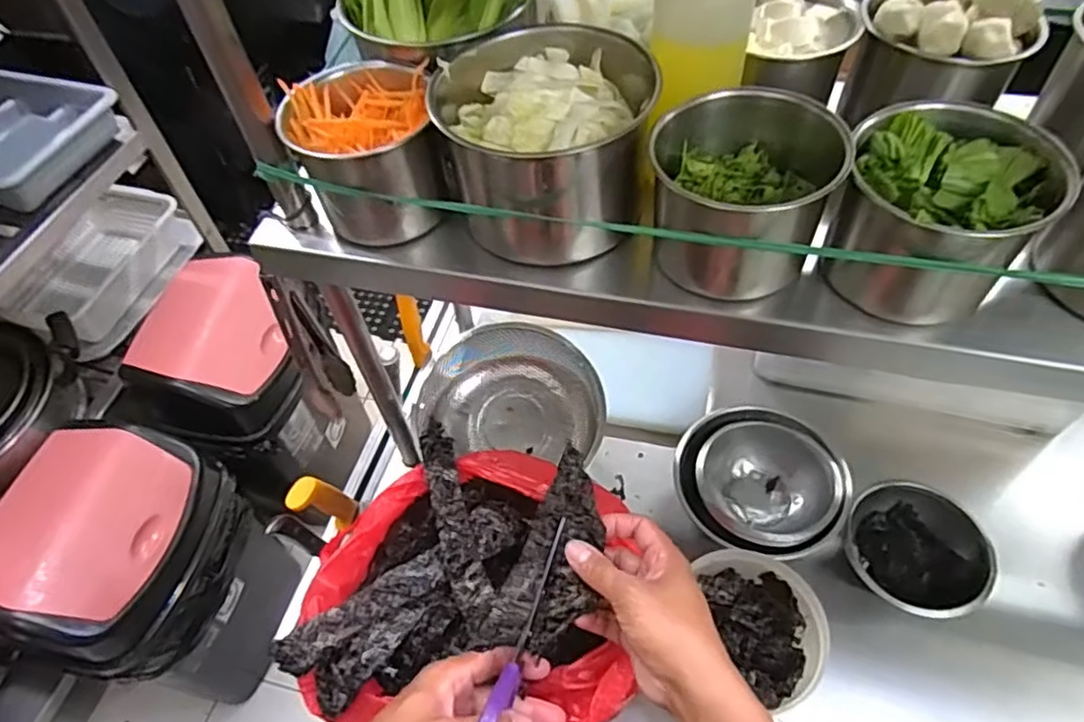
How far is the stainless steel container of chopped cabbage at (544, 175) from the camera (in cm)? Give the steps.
Opposite edges: (543, 25), (543, 266)
True size ≈ 18.0 cm
Apparent size = 266 − 25 = 241 px
Focal length ≈ 650 px
Depth = focal length × true size ÷ apparent size = 650 × 18.0 ÷ 241 = 48.5 cm
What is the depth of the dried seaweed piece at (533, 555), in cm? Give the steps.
Opposite edges: (576, 449), (493, 645)
True size ≈ 16.1 cm
Apparent size = √((576 − 493)² + (645 − 449)²) = 213 px
Depth = focal length × true size ÷ apparent size = 650 × 16.1 ÷ 213 = 49.1 cm
